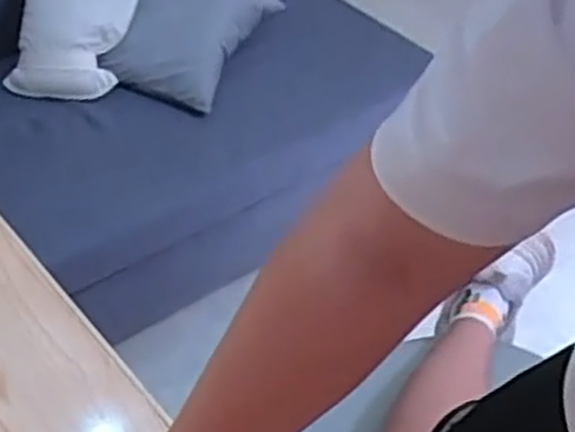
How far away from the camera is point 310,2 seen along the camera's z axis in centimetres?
147.0

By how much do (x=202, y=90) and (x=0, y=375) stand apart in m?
0.80

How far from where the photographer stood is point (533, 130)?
30.5cm

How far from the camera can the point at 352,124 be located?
1358 millimetres

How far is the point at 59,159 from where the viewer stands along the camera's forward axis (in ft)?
3.88

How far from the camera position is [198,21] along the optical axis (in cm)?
134.1

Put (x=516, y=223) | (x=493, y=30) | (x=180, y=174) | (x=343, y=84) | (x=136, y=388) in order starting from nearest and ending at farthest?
(x=493, y=30), (x=516, y=223), (x=136, y=388), (x=180, y=174), (x=343, y=84)

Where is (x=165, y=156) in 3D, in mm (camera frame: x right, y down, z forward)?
(-189, -93, 1242)

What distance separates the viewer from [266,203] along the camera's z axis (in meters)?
1.36

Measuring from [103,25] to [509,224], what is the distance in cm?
111.0

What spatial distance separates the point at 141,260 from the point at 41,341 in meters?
0.60

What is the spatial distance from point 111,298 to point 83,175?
19.9 cm

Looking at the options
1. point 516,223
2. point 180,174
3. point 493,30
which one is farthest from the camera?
point 180,174

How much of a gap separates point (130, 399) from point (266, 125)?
76.0 cm

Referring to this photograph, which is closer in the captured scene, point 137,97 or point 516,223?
point 516,223

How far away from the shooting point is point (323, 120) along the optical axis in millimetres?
1325

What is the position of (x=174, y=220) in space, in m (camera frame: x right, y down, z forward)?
(-0.171, 0.006, 1.217)

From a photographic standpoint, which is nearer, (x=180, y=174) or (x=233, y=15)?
(x=180, y=174)

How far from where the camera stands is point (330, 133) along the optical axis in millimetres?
1352

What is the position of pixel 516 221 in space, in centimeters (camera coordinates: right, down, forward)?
(8.8, 0.3, 33.8)

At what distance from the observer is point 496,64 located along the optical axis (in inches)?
11.80

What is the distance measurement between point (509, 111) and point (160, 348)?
1.14 m

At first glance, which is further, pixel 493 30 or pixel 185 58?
pixel 185 58
